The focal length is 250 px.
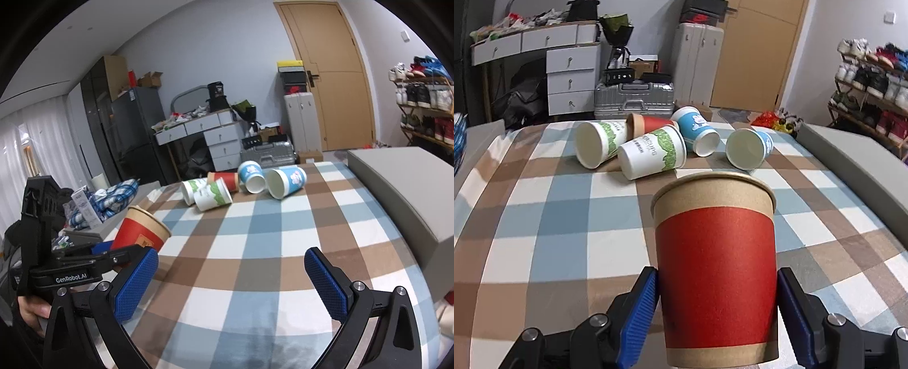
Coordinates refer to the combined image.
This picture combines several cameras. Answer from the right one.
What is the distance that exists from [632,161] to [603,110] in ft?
3.937

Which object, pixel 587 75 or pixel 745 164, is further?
pixel 587 75

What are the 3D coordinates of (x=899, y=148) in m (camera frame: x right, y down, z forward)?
(1.189, -0.246, 0.965)

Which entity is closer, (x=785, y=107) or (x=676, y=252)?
(x=676, y=252)

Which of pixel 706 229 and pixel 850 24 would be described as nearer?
pixel 706 229

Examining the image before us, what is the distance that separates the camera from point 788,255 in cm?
26.2

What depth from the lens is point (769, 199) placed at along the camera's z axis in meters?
0.115

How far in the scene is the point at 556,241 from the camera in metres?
0.242

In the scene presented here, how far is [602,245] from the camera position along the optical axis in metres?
0.247

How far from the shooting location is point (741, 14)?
1756 millimetres

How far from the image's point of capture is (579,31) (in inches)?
49.84

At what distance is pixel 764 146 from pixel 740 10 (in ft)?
6.656

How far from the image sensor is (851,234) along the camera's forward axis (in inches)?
12.00

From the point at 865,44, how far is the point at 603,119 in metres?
1.741

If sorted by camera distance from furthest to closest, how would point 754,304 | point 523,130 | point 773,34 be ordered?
point 773,34, point 523,130, point 754,304

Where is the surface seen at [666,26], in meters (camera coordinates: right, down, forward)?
(-0.162, -1.313, 1.742)

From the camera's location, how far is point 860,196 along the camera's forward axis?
1.315 ft

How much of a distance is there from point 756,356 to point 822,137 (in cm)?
56.5

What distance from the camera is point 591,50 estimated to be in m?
1.353

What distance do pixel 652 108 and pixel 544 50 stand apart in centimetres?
87.5

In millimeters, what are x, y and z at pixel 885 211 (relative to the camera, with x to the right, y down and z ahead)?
(376, 40, 343)

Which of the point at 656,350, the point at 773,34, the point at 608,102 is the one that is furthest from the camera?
the point at 773,34

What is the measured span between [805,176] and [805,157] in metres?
0.101
